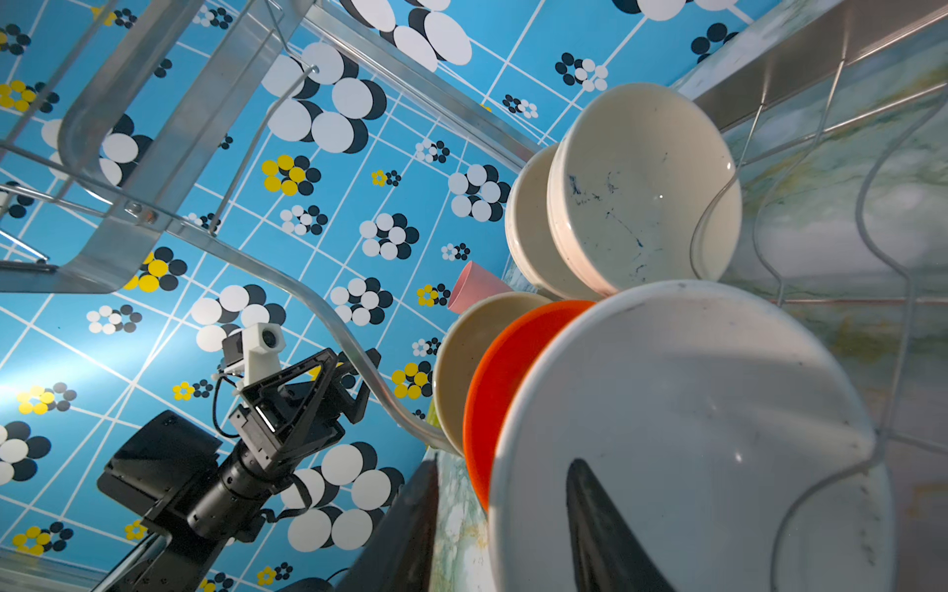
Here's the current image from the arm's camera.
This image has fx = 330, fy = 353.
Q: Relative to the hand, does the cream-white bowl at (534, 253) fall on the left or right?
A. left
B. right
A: B
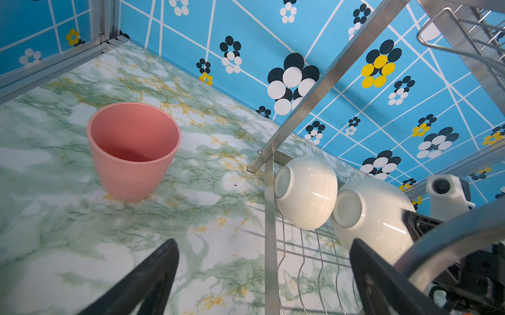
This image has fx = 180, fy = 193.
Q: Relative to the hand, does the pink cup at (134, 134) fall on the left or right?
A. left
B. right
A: A
